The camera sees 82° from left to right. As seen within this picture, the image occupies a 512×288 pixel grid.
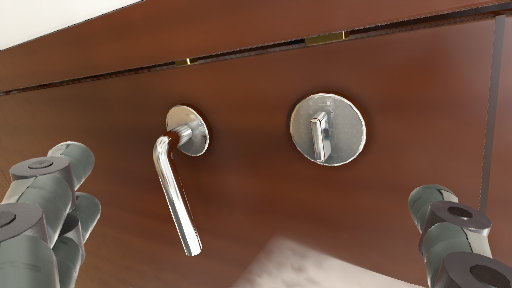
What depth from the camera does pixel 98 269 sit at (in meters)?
0.61

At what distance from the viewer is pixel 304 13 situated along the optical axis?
0.660 feet

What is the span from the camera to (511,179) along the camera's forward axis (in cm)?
18.5

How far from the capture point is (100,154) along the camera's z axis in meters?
0.42

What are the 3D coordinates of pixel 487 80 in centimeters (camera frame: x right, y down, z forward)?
(13.4, -3.7, 17.1)

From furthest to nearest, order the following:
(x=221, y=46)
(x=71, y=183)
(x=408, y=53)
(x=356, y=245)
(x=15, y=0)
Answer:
1. (x=15, y=0)
2. (x=356, y=245)
3. (x=221, y=46)
4. (x=408, y=53)
5. (x=71, y=183)

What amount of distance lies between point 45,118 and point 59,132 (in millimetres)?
32

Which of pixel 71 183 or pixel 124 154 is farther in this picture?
pixel 124 154

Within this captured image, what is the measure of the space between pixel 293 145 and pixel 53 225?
0.20 meters

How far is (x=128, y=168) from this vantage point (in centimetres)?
39.6

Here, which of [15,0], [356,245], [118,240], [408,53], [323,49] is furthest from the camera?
[118,240]

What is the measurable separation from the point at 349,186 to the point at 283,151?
6.2cm

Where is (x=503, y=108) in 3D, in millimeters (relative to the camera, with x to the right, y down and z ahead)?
(144, -21, 172)

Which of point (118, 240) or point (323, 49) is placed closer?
point (323, 49)

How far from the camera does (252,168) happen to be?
0.29m

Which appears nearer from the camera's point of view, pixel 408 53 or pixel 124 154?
pixel 408 53

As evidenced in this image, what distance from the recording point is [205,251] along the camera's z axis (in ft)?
1.27

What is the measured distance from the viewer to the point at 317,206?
26.7cm

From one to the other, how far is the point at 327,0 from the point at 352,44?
3.3 centimetres

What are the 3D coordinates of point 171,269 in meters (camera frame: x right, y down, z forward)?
(-0.129, 0.192, 0.452)

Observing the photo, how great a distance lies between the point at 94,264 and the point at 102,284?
0.194 feet

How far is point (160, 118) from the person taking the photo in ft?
1.06

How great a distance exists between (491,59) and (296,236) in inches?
8.33
